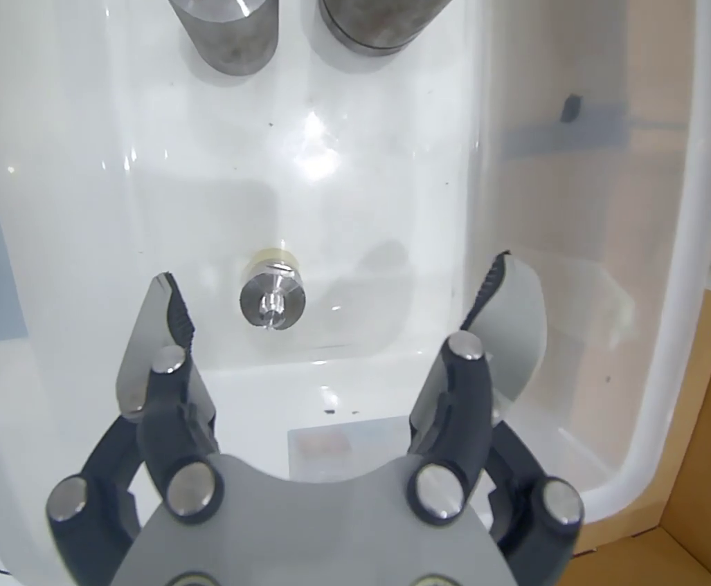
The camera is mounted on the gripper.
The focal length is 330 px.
(1) Depth-wise, how much farther is the point at (594, 403) than the point at (265, 17), in millimetres? Answer in a sentence.
Solution: I'd say 21mm.
(2) Which object, the point at (659, 165) or the point at (245, 239), has more distance to the camera? Answer in a sentence.
Solution: My answer is the point at (245, 239).
(3) The point at (629, 90) from the small silver stud at pixel (271, 304), distance, in millimetres? Tell me briefly.
Solution: Looks like 135mm.
(4) Am I right that the small silver stud at pixel (271, 304) is closer to the camera than the point at (241, 135), or not? True or false?
Solution: true
(5) Tell me the distance from the viewpoint to the point at (629, 90). Use millimetres. Tell me briefly.
Solution: Approximately 94mm.
(6) Depth of the point at (322, 514) from the viewer, in millimetres? Answer in a sentence.
Solution: Its depth is about 57mm.
(7) what's the real distance the point at (659, 165) to the point at (322, 514)
Use millimetres. Tell me briefly.
Solution: approx 122mm
